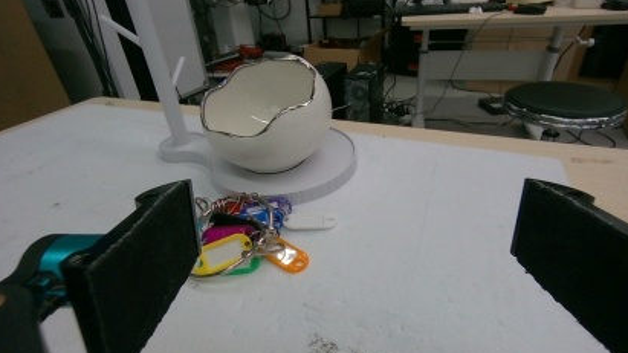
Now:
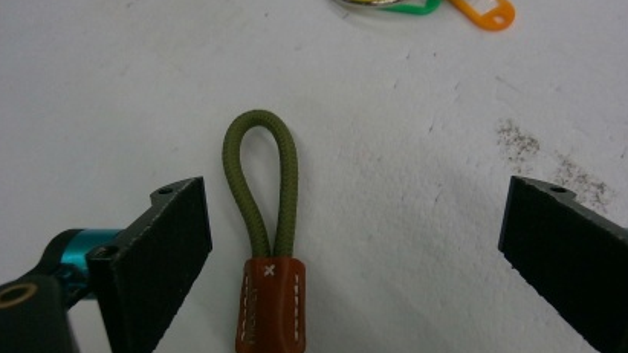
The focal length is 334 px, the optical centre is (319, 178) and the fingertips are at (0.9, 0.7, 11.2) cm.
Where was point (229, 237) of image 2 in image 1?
out of view
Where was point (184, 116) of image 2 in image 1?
out of view
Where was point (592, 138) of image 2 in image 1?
[368, 330]
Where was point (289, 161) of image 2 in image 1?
out of view
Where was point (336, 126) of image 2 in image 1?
out of view
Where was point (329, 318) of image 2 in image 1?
out of view
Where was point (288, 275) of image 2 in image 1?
out of view
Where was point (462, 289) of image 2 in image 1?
out of view
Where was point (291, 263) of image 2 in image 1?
out of view
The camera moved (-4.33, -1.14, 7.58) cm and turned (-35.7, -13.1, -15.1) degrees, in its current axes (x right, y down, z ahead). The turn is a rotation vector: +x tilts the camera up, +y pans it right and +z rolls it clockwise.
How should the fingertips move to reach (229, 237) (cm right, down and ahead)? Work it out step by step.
Same point in image 1: out of view, so can't triangulate
Depth ≈ 13.6 cm
Right of the camera = (x - centre x) · depth / focal length = (229 - 319) · 13.6 / 334 = -3.7 cm
Down from the camera = (y - centre y) · depth / focal length = (237 - 178) · 13.6 / 334 = 2.4 cm
Offset = (right, down, depth) - fingertips = (-3.7, 2.4, 13.6) - (0.9, 0.7, 11.2) = (-4.6, 1.7, 2.4) cm
Between the fingers? no
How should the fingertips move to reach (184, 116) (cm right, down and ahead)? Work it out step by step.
Same point in image 1: out of view, so can't triangulate
Depth ≈ 16.1 cm
Right of the camera = (x - centre x) · depth / focal length = (184 - 319) · 16.1 / 334 = -6.5 cm
Down from the camera = (y - centre y) · depth / focal length = (116 - 178) · 16.1 / 334 = -3.0 cm
Offset = (right, down, depth) - fingertips = (-6.5, -3.0, 16.1) - (0.9, 0.7, 11.2) = (-7.4, -3.7, 4.9) cm
Between the fingers? no
